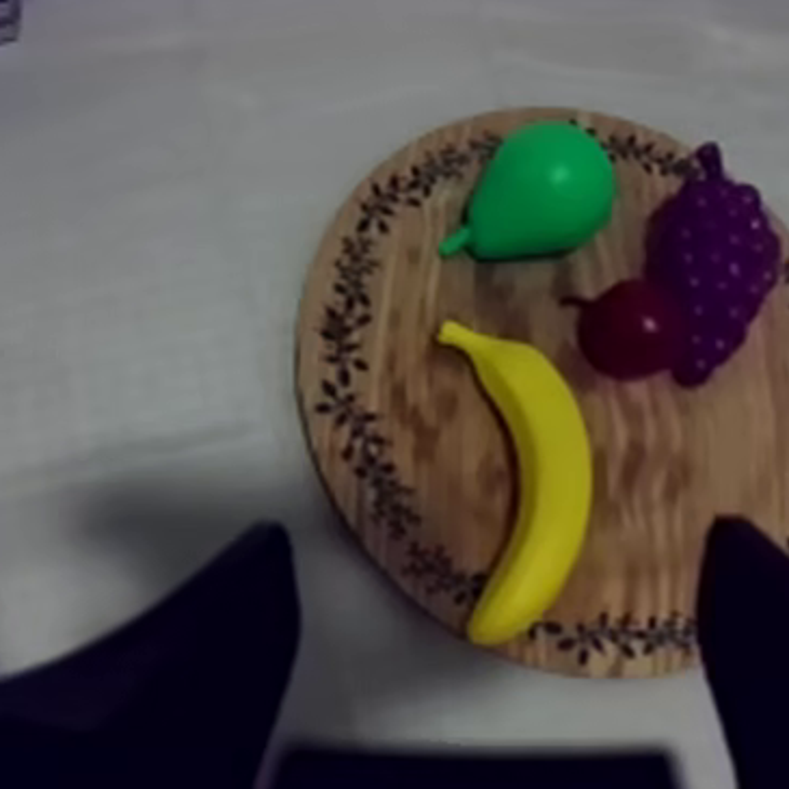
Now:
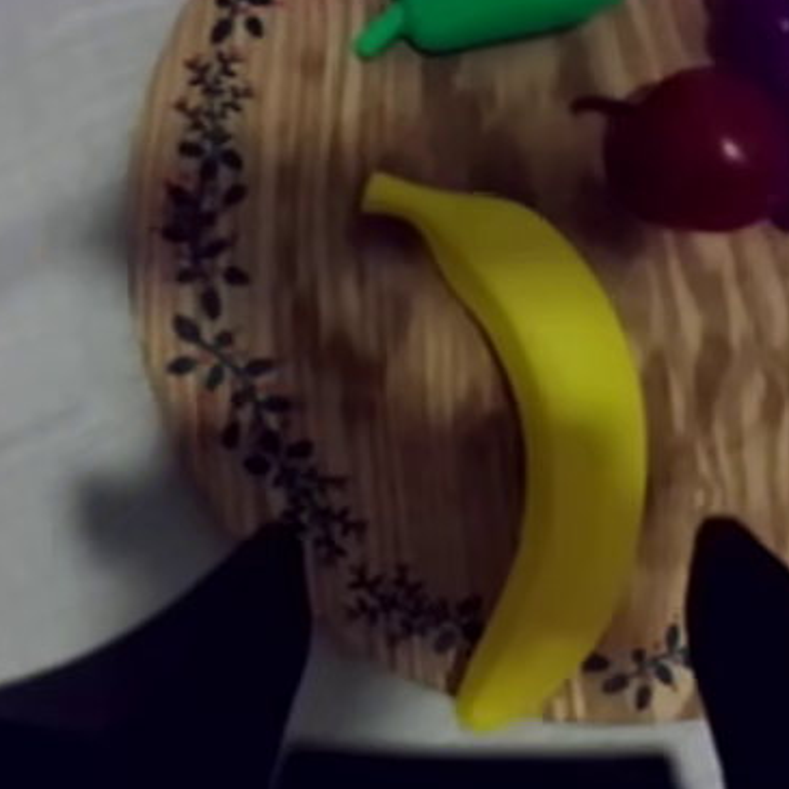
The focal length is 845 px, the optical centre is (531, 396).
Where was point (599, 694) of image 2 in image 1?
[555, 649]
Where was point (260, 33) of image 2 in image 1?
[385, 231]
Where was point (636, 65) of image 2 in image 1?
[599, 280]
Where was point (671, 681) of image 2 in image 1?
[602, 650]
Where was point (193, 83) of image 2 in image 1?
[345, 251]
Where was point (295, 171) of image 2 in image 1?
[398, 315]
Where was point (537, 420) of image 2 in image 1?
[530, 468]
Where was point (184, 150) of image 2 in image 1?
[337, 288]
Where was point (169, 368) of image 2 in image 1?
[315, 408]
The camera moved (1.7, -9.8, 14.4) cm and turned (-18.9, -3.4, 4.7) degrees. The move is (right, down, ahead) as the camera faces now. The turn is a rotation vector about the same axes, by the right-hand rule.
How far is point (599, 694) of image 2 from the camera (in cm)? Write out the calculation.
Match in image 1: (555, 649)
Lens distortion: too large to triangulate
Estimated depth ≈ 23.1 cm
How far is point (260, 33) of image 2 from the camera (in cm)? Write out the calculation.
Match in image 1: (385, 231)
Lens distortion: too large to triangulate
Estimated depth ≈ 21.2 cm
